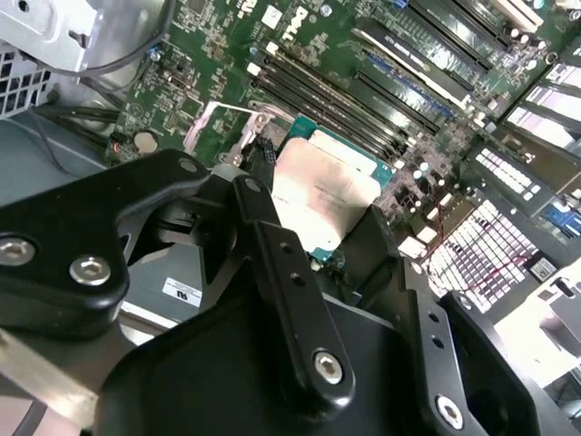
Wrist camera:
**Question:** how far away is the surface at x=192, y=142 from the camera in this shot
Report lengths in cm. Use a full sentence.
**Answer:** The estimated depth of the surface at x=192, y=142 from the camera is 27.3 cm.

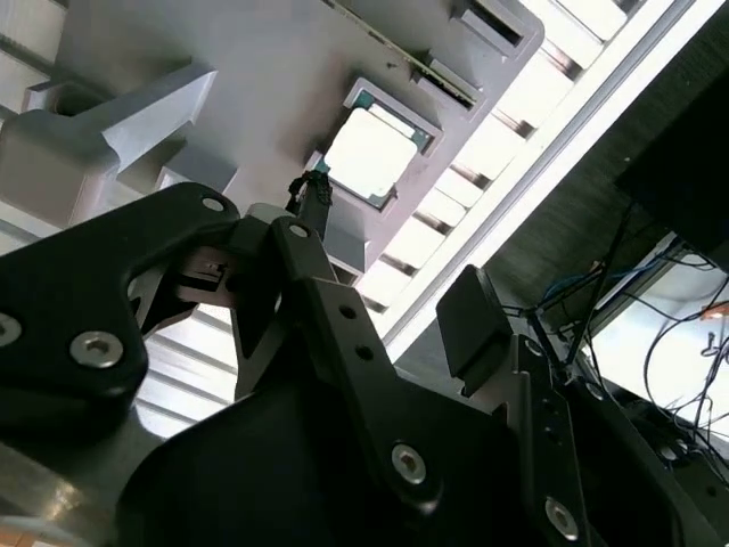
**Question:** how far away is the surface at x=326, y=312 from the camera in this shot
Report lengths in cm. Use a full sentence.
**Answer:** The estimated depth of the surface at x=326, y=312 from the camera is 8.7 cm.

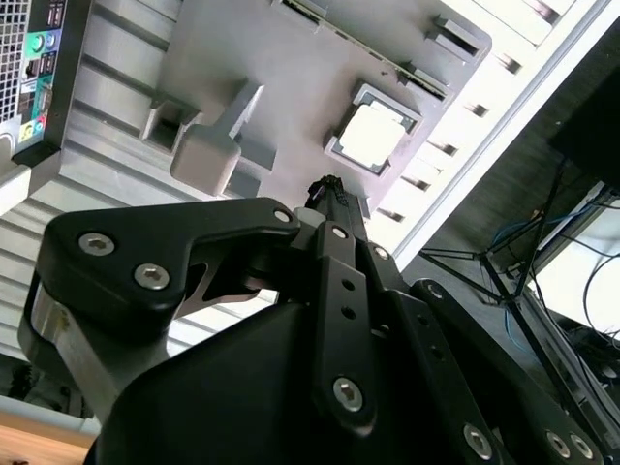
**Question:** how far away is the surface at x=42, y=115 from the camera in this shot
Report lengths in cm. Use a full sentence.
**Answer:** The estimated depth of the surface at x=42, y=115 from the camera is 30.3 cm.

